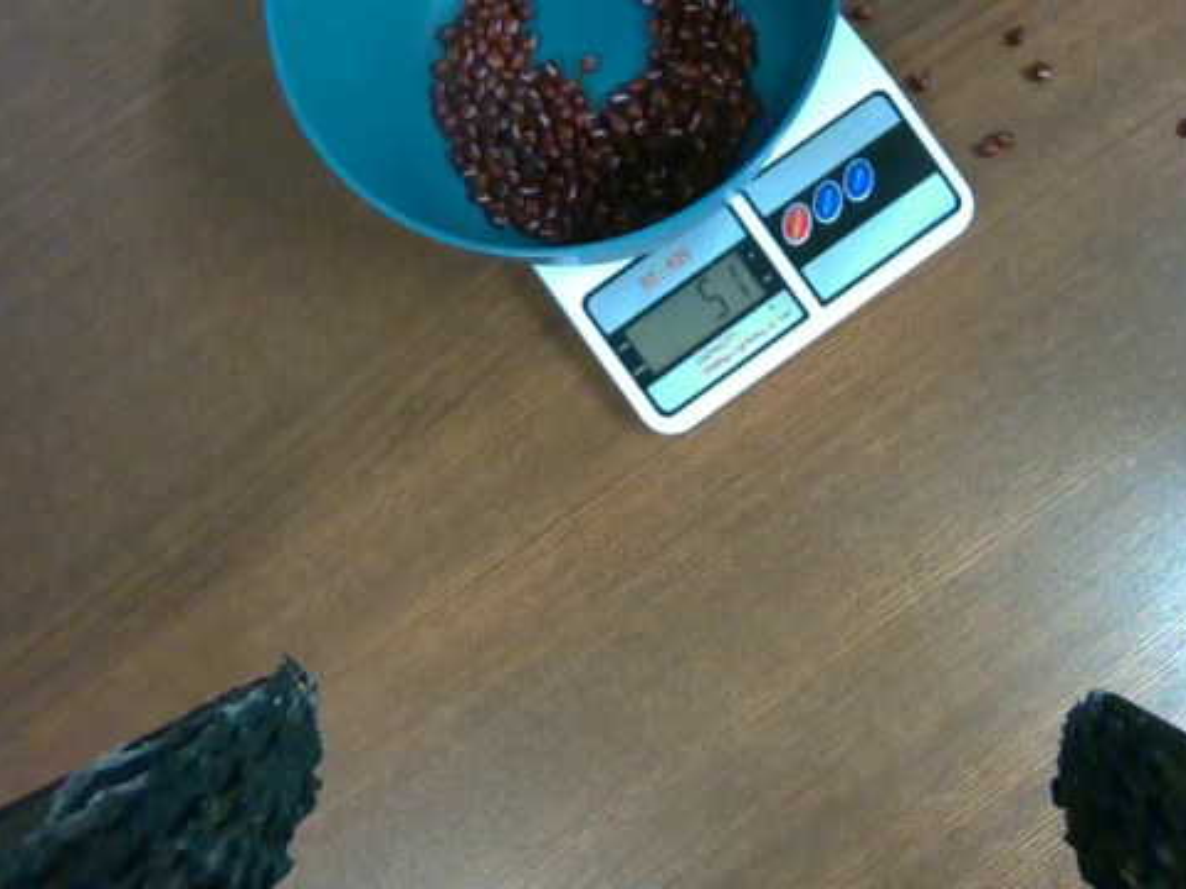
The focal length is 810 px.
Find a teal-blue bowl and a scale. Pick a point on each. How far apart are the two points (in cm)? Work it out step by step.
Teal-blue bowl: pixel (352, 45), depth ≈ 28.5 cm
Scale: pixel (698, 312), depth ≈ 30.3 cm
Offset in the image plane ≈ 15.5 cm
Depth offset = 30.3 - 28.5 = 1.8 cm
Total distance = √(offset in the image plane² + depth offset²) = √(15.5² + 1.8²) = 15.6 cm
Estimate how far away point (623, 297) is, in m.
0.302
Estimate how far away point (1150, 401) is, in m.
0.312
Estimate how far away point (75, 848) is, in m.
0.060
